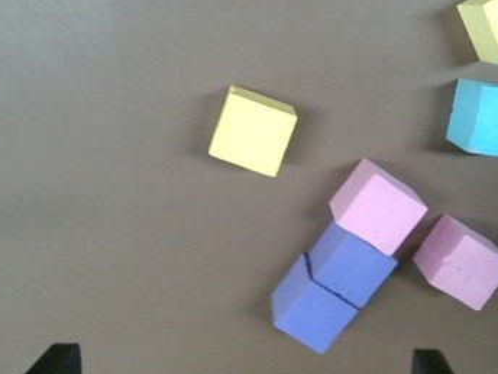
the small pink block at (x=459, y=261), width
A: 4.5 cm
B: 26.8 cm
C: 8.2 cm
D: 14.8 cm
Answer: C
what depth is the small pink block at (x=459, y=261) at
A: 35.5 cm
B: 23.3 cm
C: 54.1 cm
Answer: C
